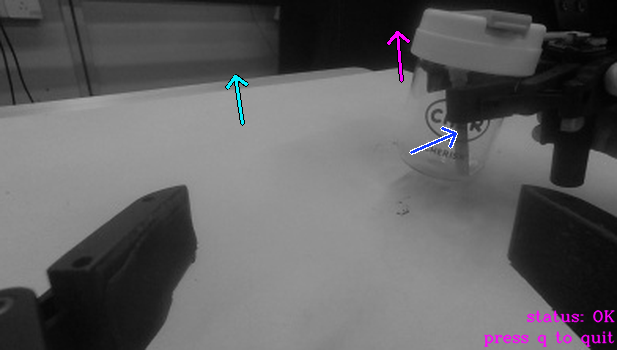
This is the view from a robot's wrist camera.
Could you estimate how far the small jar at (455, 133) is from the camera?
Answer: 23.9 centimeters
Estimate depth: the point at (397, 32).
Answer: 103.0 centimeters
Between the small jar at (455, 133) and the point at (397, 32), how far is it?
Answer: 90.3 centimeters
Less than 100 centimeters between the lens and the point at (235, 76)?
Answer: no
